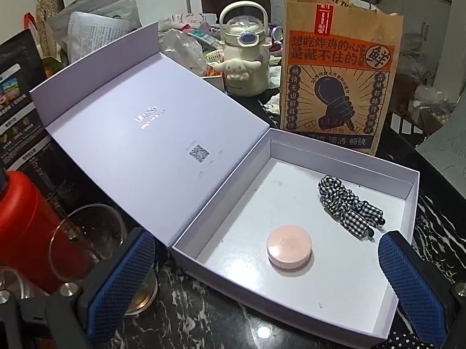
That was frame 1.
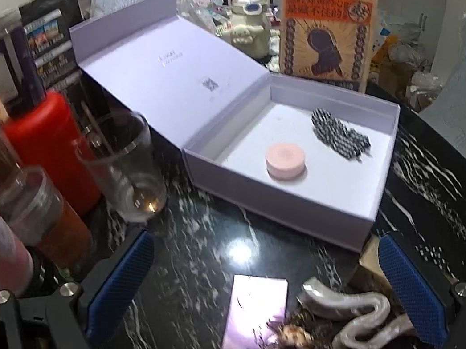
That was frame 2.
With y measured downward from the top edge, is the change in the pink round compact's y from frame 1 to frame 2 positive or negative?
Negative
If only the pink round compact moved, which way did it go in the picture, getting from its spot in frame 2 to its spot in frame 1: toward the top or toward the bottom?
Toward the bottom
